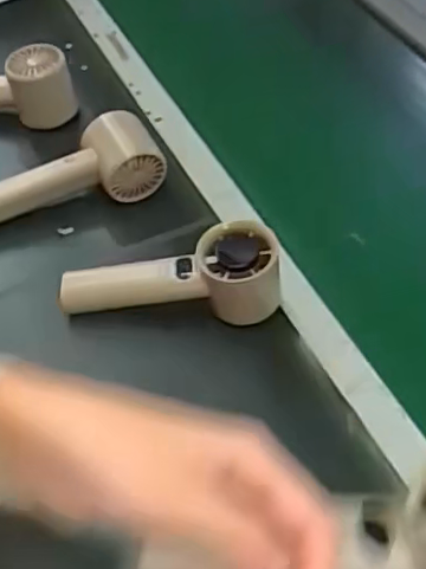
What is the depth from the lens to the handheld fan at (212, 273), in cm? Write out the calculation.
Edges: (61, 279), (280, 279)
Real span across the line of sight ≈ 16.0 cm
Span in pixels = 280 - 61 = 219 px
Focal length ≈ 710 px
Depth = focal length * real span / span in pixels = 710 * 16.0 / 219 = 51.9 cm
